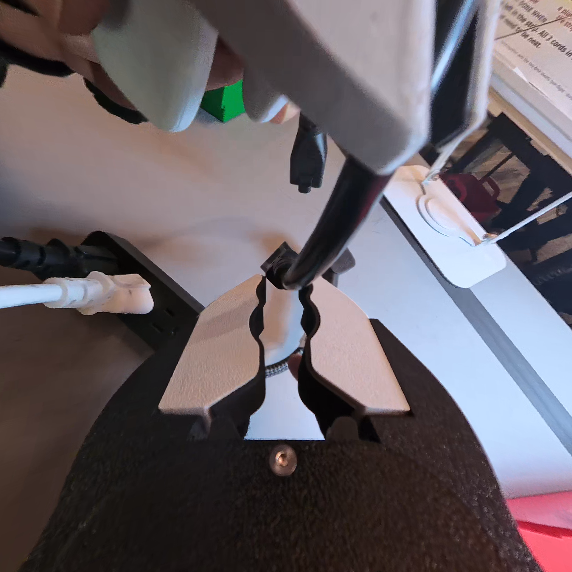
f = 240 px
Please give distance of point [519, 192] from point [61, 347]. [centimeters]
around 223.3 cm
Is point [23, 79] at a shallower depth than point [258, 397]?
no
How do point [425, 335] and point [519, 192] compare, which is closer to the camera?
point [425, 335]
What's the camera's distance to point [528, 139], in centimeters?
around 118.1 cm
